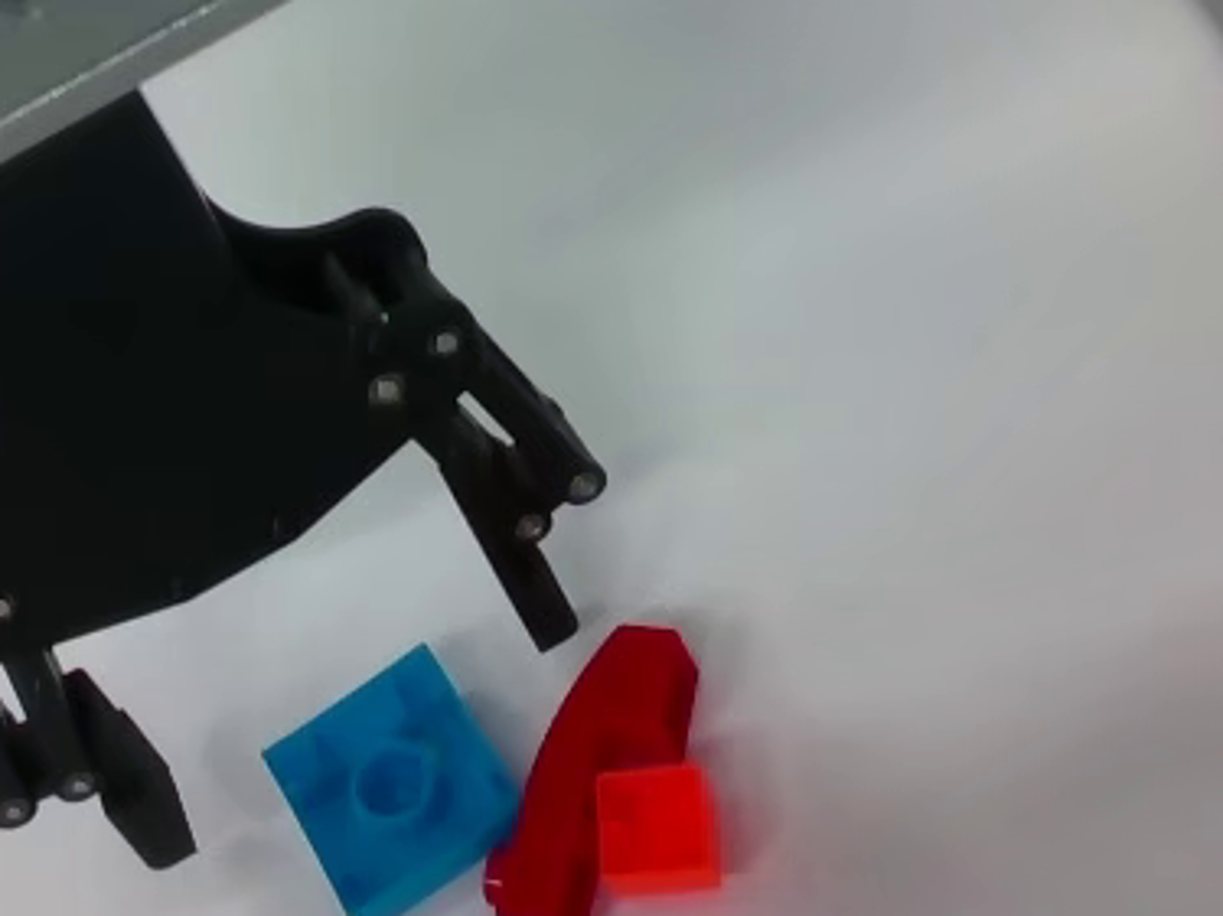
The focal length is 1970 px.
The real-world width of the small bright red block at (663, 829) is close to 17mm.
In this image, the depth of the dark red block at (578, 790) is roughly 291mm.
